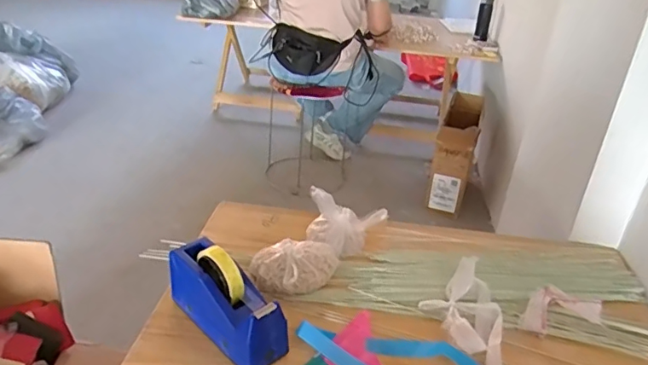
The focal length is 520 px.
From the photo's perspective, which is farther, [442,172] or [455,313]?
[442,172]

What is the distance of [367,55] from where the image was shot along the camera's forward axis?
79.66 inches

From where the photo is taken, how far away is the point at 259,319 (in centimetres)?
66.6

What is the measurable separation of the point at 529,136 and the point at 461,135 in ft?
1.996

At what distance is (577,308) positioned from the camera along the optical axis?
2.511 feet

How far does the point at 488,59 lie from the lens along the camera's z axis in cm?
233.5

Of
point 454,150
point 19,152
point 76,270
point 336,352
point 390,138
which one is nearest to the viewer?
point 336,352

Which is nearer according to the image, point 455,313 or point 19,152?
point 455,313

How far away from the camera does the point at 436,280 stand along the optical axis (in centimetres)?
86.3

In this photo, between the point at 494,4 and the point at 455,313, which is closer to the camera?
the point at 455,313

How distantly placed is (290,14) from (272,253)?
1.241 m

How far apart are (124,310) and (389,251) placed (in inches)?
36.96

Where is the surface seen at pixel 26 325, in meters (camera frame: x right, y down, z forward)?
(-0.565, 0.271, 0.986)

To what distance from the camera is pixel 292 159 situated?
2.307 meters

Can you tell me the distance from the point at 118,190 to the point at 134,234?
1.080 feet

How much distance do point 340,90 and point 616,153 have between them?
1.240 m

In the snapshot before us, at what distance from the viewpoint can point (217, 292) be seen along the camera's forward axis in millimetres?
719

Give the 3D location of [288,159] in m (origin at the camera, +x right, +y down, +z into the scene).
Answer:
(-0.157, -0.100, 2.305)

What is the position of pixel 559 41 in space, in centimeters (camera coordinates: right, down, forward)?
(52.8, -31.6, 116.4)

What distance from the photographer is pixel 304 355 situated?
74.2 cm

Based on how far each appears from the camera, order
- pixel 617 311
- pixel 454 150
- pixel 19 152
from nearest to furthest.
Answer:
pixel 617 311 < pixel 454 150 < pixel 19 152

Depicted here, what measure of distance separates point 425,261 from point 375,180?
171.9cm

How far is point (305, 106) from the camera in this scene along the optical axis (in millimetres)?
2303
